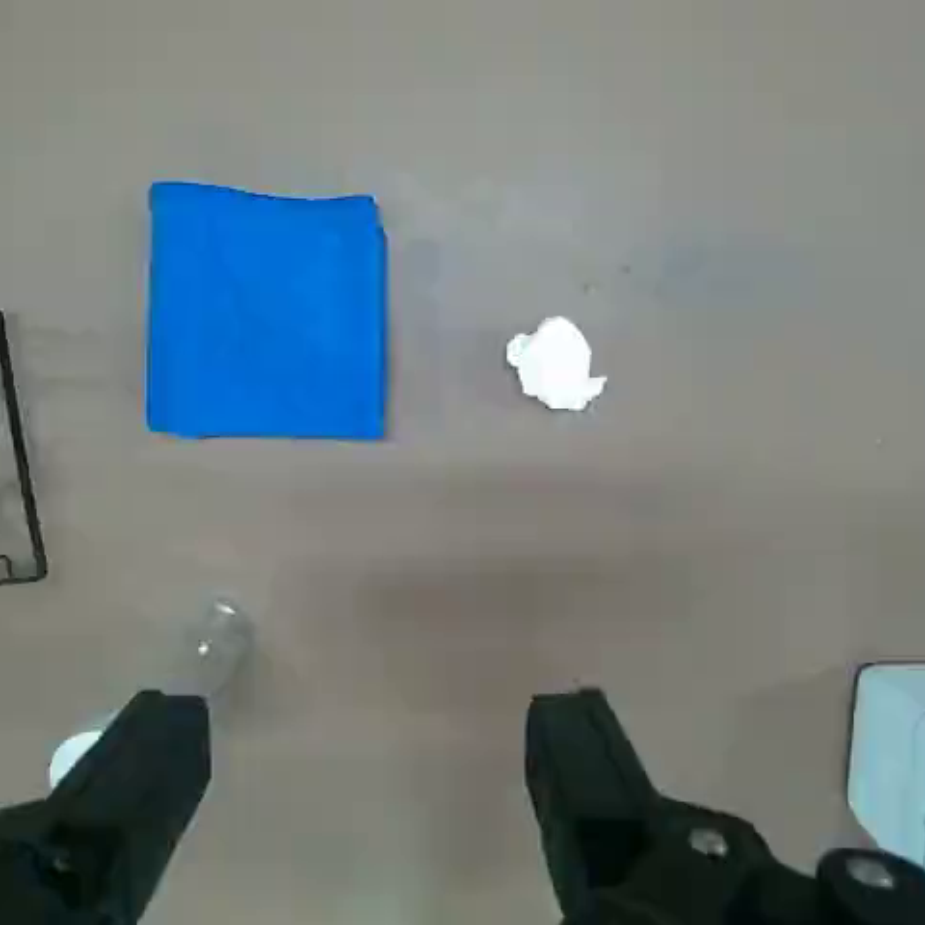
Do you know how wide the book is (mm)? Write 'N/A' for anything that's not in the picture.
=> N/A
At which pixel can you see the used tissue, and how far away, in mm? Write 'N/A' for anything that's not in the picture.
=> (555, 365), 585 millimetres
